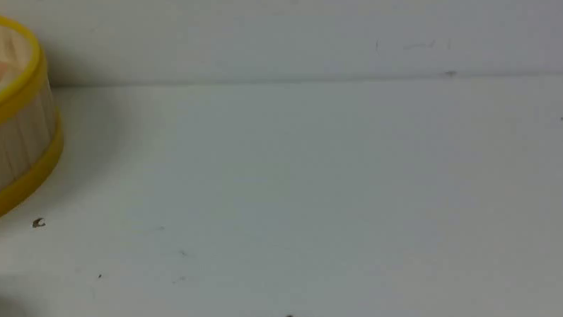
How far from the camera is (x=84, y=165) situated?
1.541ft

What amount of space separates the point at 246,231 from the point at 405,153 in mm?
145

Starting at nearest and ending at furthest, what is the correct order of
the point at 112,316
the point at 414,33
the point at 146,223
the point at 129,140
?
the point at 112,316, the point at 146,223, the point at 129,140, the point at 414,33

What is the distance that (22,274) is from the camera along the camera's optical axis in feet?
1.213

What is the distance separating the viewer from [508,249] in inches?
15.11

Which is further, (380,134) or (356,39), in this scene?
(356,39)

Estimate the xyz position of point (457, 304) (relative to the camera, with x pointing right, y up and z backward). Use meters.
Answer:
(0.095, -0.079, -0.345)

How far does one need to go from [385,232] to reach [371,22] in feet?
0.754

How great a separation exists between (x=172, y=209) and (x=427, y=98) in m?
0.248

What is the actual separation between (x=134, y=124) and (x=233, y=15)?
0.127 m

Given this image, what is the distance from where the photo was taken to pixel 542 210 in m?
0.417

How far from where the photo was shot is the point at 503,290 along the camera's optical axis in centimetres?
35.5

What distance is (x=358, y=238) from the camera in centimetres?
39.4

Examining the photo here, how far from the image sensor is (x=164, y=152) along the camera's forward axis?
1.587 feet

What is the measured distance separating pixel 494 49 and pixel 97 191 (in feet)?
1.186

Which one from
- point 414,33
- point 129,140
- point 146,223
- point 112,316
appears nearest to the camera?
point 112,316

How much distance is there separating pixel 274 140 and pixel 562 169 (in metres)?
0.206

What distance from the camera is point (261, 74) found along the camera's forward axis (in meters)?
0.587

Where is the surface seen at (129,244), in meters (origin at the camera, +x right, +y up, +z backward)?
(-0.094, -0.053, -0.391)

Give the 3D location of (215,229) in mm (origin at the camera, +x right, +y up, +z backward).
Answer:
(-42, -45, -403)

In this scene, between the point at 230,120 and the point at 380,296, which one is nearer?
the point at 380,296

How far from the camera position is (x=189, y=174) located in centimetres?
45.8

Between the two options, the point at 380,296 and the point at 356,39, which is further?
the point at 356,39
